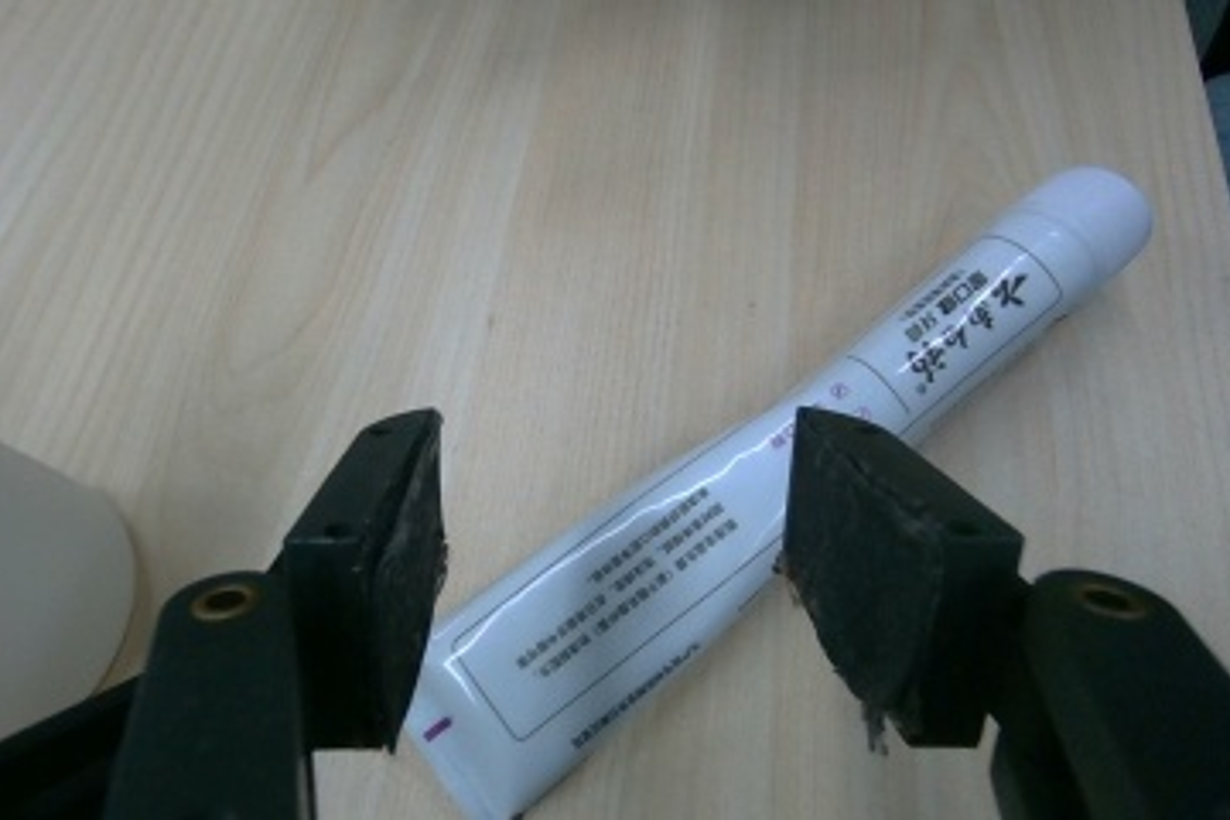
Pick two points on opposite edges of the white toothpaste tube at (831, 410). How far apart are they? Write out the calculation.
Actual size: about 19.6 cm
Edge pixels: (431, 761), (1105, 172)
Apparent size = sqrt((1105 - 431)^2 + (761 - 172)^2) = 895 px
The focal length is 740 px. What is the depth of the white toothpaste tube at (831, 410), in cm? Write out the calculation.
Depth = focal length * actual size / apparent size = 740 * 19.6 / 895 = 16.2 cm
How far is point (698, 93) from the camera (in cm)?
23.1
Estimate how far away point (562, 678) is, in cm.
15.0
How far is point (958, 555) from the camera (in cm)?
6.7
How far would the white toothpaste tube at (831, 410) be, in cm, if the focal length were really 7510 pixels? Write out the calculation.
Depth = focal length * actual size / apparent size = 7510 * 19.6 / 895 = 164.5 cm
